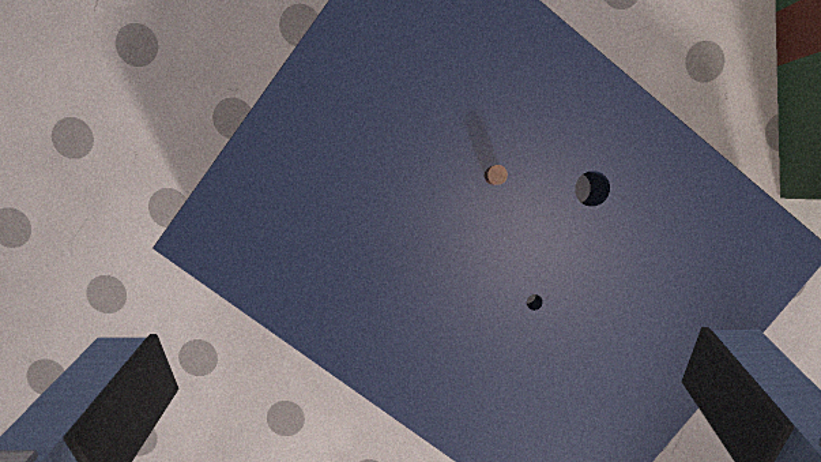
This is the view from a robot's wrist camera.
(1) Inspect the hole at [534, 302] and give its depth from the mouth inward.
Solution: 1 cm.
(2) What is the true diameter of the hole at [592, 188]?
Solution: 1 cm.
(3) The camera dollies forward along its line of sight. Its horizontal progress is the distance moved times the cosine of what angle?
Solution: 84 deg.
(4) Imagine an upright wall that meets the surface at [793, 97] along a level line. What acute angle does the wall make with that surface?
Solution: 0 deg.
